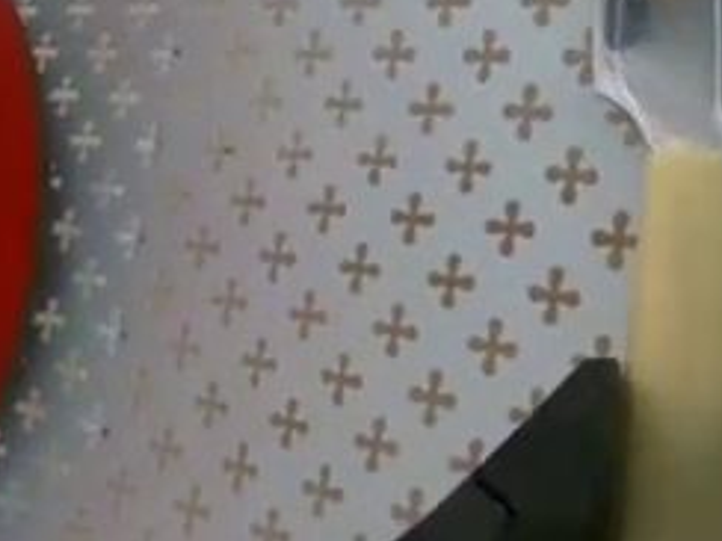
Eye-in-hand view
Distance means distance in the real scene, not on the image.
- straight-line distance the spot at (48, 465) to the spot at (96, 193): 45 mm.
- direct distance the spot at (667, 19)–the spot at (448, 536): 70 mm.
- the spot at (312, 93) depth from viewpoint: 148 mm.
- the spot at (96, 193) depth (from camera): 175 mm.
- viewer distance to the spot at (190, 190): 161 mm.
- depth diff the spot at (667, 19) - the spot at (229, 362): -44 mm.
